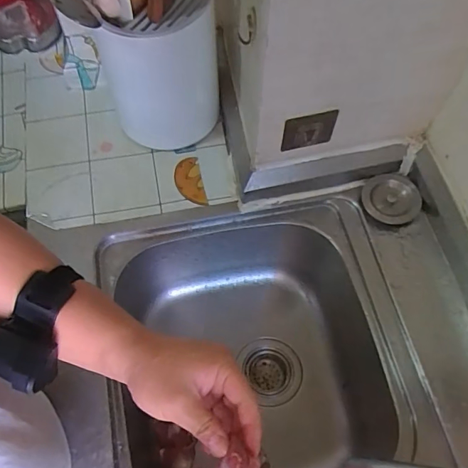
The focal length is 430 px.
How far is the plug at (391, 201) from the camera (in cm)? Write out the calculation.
Edge pixels: (359, 200), (422, 200)
Real span ≈ 9.3 cm
Apparent span = 422 − 359 = 63 px
Depth = focal length × real span ÷ apparent span = 430 × 9.3 ÷ 63 = 63.5 cm
